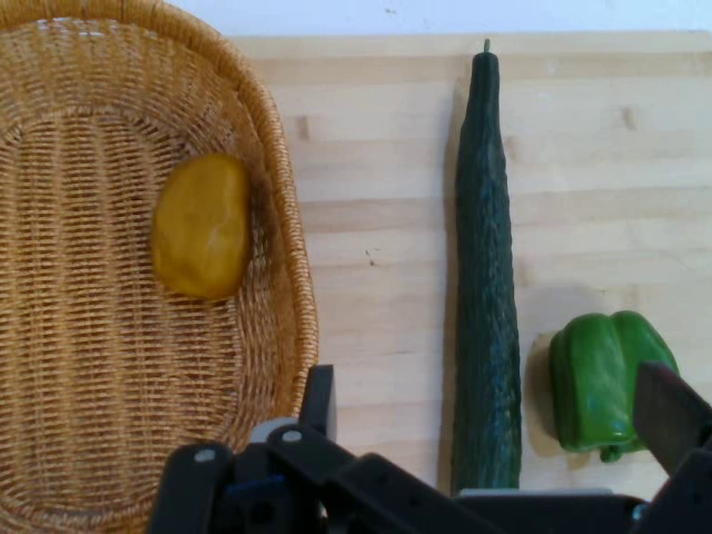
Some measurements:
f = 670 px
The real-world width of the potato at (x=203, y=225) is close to 2.2 inches.
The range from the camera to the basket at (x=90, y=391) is 16.1 inches.
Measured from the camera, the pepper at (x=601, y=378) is 15.4 inches away.
